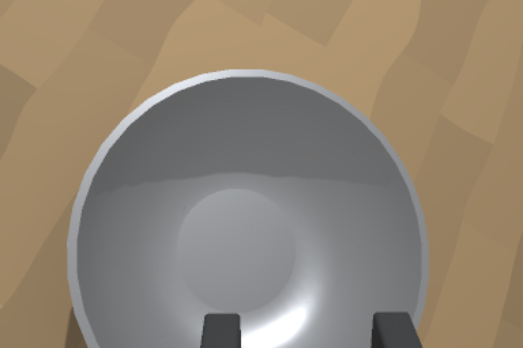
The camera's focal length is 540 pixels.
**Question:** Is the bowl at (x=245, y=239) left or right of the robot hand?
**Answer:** left

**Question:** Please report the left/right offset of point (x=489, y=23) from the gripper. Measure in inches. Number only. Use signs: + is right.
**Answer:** 4.6

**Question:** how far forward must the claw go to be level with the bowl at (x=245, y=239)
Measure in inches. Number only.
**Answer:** 4.0

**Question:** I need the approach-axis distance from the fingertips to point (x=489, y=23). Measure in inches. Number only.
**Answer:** 7.9

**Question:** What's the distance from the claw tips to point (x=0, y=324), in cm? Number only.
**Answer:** 13.6

